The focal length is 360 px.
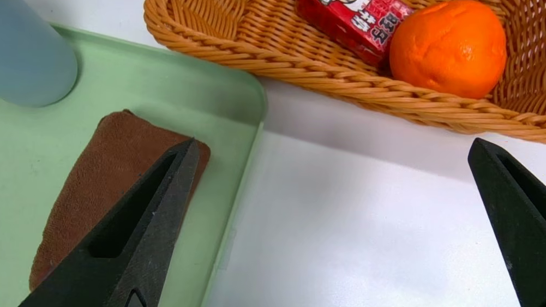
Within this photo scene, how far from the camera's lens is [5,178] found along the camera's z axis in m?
0.300

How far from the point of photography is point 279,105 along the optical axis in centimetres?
30.6

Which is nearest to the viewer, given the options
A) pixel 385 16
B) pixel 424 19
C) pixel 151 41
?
pixel 424 19

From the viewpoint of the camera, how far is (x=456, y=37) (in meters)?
0.216

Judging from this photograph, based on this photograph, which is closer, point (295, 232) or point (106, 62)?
point (295, 232)

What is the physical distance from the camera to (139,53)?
324 millimetres

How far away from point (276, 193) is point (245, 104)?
80 millimetres

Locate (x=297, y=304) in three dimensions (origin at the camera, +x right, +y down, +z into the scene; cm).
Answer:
(1.8, 11.2, 25.6)

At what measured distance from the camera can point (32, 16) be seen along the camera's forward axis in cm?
26.6

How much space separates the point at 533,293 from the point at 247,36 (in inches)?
11.16

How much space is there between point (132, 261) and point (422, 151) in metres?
0.262

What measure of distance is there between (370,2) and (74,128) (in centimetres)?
26.4

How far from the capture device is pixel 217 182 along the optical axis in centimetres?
28.7

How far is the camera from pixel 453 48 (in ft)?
0.710

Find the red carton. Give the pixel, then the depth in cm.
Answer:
(356, 12), 27.7 cm

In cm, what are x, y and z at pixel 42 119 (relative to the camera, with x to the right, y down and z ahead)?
(-19.3, -2.8, 31.4)

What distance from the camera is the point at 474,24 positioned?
21.5cm

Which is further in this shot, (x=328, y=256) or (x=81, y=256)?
(x=328, y=256)
